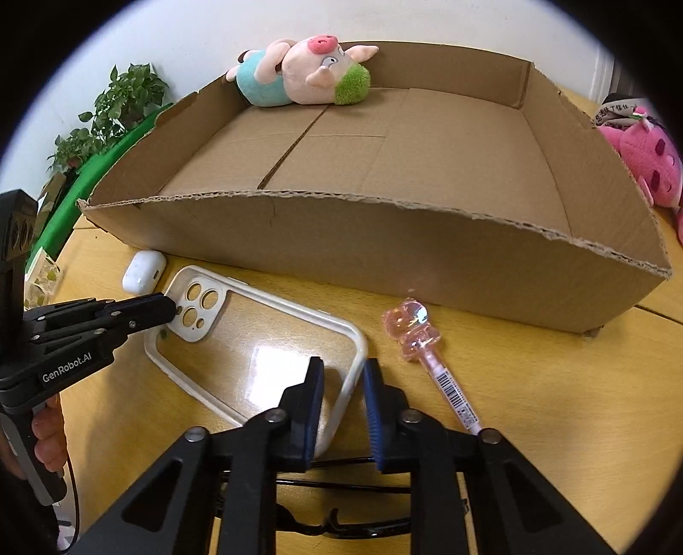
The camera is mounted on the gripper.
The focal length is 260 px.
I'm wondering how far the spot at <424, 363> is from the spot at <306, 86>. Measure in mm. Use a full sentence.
The real-world distance between the spot at <306, 86> and the spot at <424, 363> is approximately 310 mm.
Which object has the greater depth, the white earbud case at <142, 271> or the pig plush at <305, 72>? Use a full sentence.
In terms of distance to the camera, between the white earbud case at <142, 271> and the pig plush at <305, 72> the larger belongs to the pig plush.
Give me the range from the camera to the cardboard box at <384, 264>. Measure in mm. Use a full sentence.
The z-distance from the camera to the cardboard box at <384, 264> is 108 mm.
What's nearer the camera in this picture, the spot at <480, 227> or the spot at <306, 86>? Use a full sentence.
For the spot at <480, 227> versus the spot at <306, 86>, closer to the camera is the spot at <480, 227>.
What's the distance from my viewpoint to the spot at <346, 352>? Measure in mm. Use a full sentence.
The spot at <346, 352> lies at roughly 133 mm from the camera.
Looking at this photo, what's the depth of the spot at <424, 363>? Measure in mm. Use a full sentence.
The spot at <424, 363> is at a depth of 116 mm.
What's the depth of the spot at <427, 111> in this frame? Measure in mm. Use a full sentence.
The depth of the spot at <427, 111> is 234 mm.
